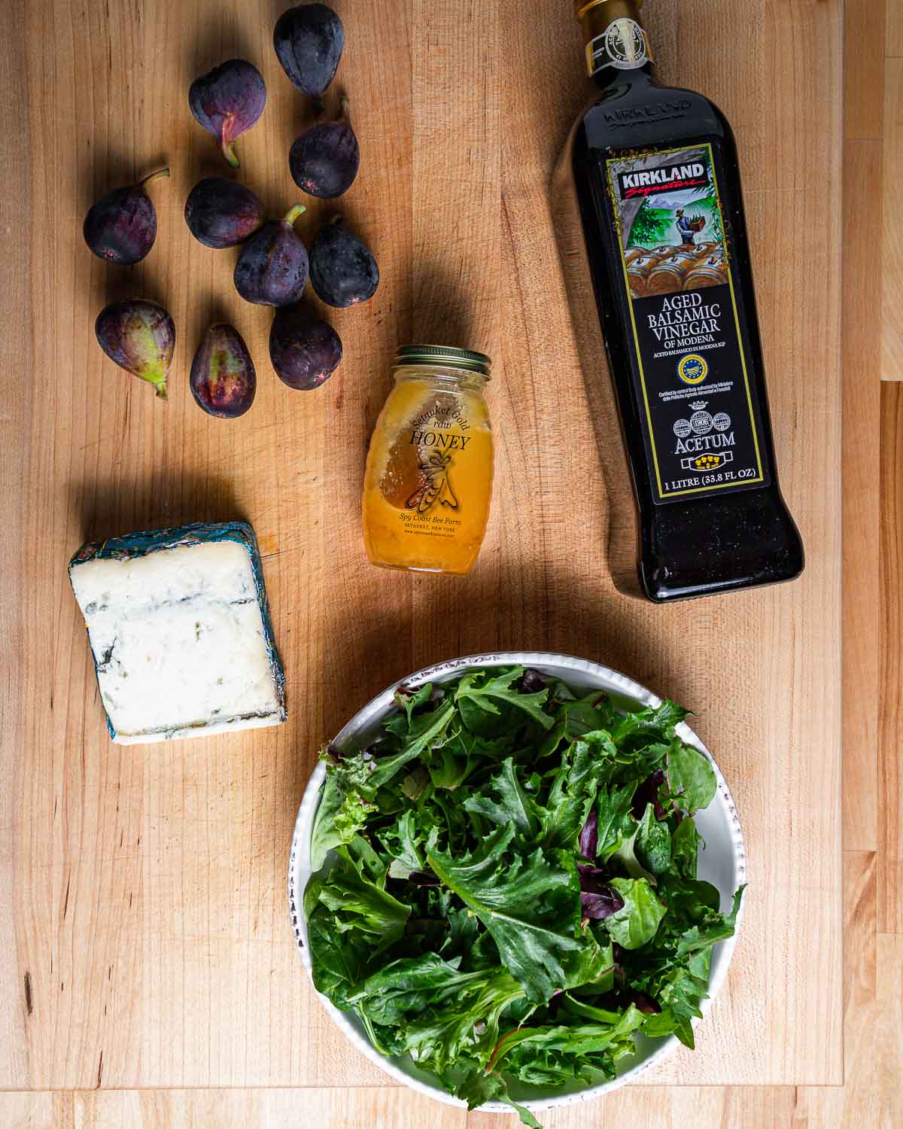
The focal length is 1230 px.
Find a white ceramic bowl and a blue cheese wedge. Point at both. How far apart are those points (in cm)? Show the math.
White ceramic bowl: pixel (712, 865), depth ≈ 62.9 cm
Blue cheese wedge: pixel (180, 634), depth ≈ 62.6 cm
Offset in the image plane ≈ 29.6 cm
Depth offset = 62.9 - 62.6 = 0.3 cm
Total distance = √(offset in the image plane² + depth offset²) = √(29.6² + 0.3²) = 29.6 cm
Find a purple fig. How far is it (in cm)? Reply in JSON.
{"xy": [228, 101], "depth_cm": 60.8}
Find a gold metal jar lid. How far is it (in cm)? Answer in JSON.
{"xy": [445, 358], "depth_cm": 60.5}
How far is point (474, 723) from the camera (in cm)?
60.4
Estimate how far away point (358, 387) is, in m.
0.650
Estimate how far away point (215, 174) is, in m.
0.641
